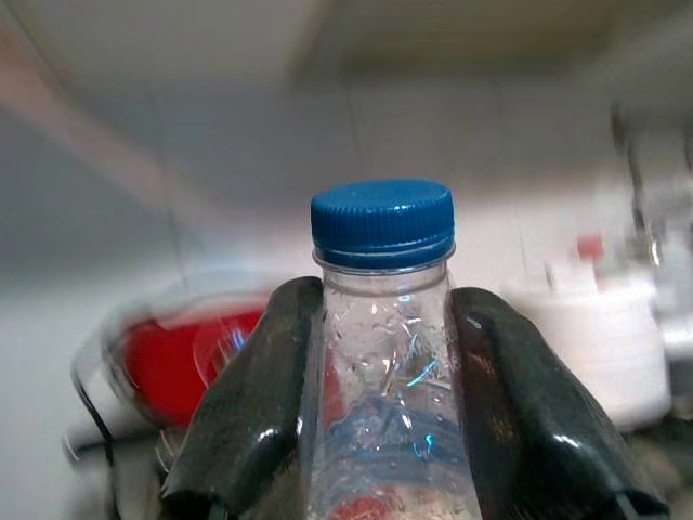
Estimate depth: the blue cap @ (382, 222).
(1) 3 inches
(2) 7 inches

1

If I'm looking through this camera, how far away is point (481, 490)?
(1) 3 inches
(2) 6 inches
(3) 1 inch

1

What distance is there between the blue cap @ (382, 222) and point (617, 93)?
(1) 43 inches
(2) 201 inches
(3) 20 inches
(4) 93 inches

1

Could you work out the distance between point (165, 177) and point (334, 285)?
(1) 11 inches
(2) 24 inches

2

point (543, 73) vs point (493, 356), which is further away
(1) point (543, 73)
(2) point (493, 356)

1

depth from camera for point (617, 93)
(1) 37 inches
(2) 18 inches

1

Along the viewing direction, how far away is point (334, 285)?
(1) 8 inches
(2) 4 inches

2

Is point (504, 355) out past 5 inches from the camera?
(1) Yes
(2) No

2

